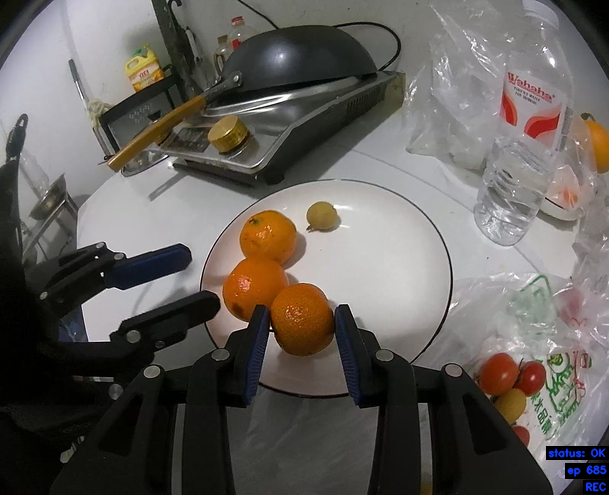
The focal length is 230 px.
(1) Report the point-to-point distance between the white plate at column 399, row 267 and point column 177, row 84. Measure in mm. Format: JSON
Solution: {"answer_mm": 1055}
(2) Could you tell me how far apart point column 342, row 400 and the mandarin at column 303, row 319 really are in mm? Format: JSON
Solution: {"answer_mm": 62}
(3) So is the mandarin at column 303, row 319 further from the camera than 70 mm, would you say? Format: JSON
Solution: {"answer": true}
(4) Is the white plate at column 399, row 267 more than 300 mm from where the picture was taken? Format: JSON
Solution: {"answer": false}
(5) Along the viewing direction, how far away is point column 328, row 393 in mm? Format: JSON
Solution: {"answer_mm": 100}
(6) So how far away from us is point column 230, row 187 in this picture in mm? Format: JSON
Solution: {"answer_mm": 292}
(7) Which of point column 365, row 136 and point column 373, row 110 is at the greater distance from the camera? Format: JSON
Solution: {"answer": "point column 373, row 110"}
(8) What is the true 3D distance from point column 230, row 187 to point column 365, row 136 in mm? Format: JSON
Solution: {"answer_mm": 216}
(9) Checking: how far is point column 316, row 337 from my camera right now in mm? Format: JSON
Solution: {"answer_mm": 110}
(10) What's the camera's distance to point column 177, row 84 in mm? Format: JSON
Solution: {"answer_mm": 695}
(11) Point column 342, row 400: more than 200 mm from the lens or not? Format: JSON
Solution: {"answer": false}
